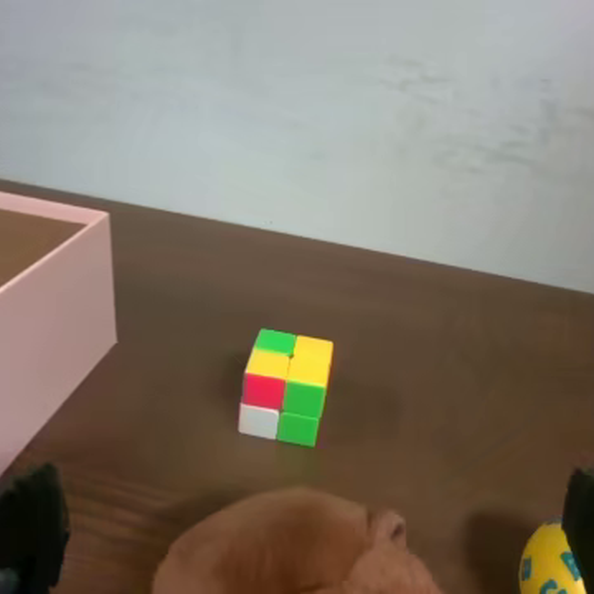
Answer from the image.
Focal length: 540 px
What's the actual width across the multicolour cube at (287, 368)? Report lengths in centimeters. 5.0 cm.
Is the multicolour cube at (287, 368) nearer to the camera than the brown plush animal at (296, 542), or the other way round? The brown plush animal.
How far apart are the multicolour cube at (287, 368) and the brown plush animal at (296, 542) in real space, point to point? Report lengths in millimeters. 127 mm.
